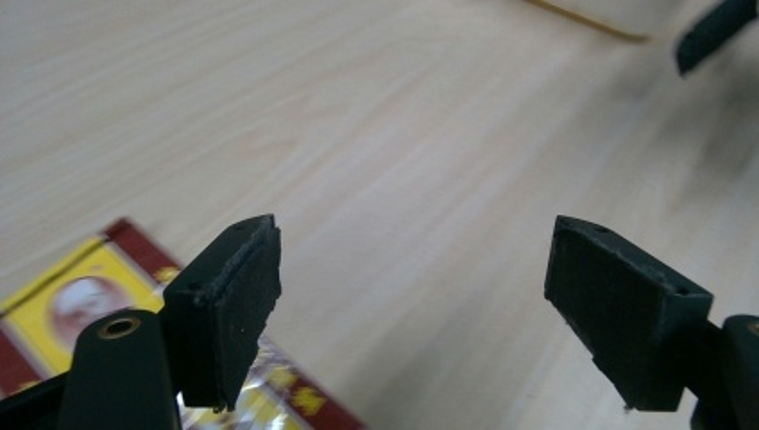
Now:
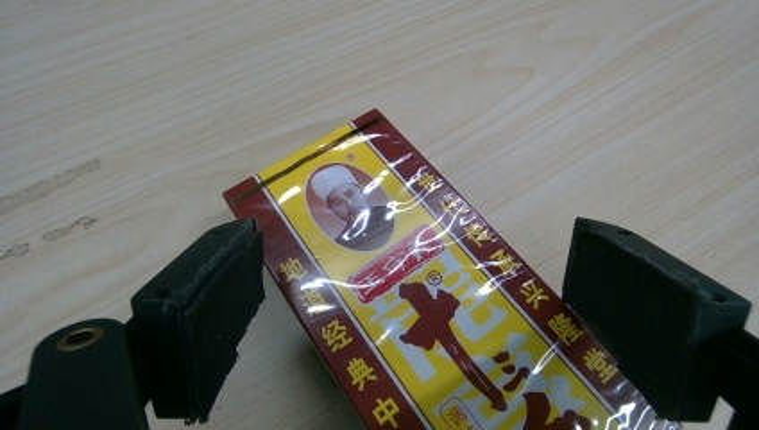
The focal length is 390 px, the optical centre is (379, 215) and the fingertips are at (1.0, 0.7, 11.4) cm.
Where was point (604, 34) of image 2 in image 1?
[352, 101]
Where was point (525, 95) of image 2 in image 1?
[287, 167]
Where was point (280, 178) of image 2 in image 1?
[20, 305]
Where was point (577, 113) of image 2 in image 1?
[330, 174]
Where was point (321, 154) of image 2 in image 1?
[63, 274]
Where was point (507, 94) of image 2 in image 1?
[271, 168]
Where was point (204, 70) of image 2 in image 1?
out of view
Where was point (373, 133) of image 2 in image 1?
[121, 239]
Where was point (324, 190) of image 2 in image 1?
[64, 307]
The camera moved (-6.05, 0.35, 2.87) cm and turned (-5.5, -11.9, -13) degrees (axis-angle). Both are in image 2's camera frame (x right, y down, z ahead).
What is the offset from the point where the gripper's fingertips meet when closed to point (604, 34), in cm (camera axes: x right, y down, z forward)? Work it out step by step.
In image 1: (352, 101)
Lens distortion: small
Without the rotation = (352, 101) rotated by (5.5, 11.9, 13) degrees = (465, 63)
Parallax in x = 465 - 604 = -139 px
Pixels from centre = 465 - 379 = 86 px
Depth = (focal length × move right - pixels from centre × move ahead) / parallax = (390 × (-6.05) - 86 × 2.87) / (-139) = (-2359.5 - 246.82) / (-139) = -2606.32 / (-139) = 18.8 cm
Right of the camera = (x - centre x) × depth / focal length = (604 - 379) × 18.8 / 390 = 10.8 cm
Down from the camera = (y - centre y) × depth / focal length = (34 - 215) × 18.8 / 390 = -8.7 cm
From the fingertips = (right, down, depth) - fingertips = (10.8, -8.7, 18.8) - (1.0, 0.7, 11.4) = (9.8, -9.4, 7.4) cm
Between the fingers? no
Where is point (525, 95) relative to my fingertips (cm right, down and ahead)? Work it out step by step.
In image 1: (287, 167)
Lens distortion: small
Without the rotation = (287, 167) rotated by (5.5, 11.9, 13) degrees = (385, 120)
Parallax in x = 385 - 525 = -140 px
Pixels from centre = 385 - 379 = 6 px
Depth = (focal length × move right - pixels from centre × move ahead) / parallax = (390 × (-6.05) - 6 × 2.87) / (-140) = (-2359.5 - 17.22) / (-140) = -2376.72 / (-140) = 17.0 cm
Right of the camera = (x - centre x) × depth / focal length = (525 - 379) × 17.0 / 390 = 6.4 cm
Down from the camera = (y - centre y) × depth / focal length = (95 - 215) × 17.0 / 390 = -5.2 cm
From the fingertips = (right, down, depth) - fingertips = (6.4, -5.2, 17.0) - (1.0, 0.7, 11.4) = (5.4, -5.9, 5.6) cm
Between the fingers? no
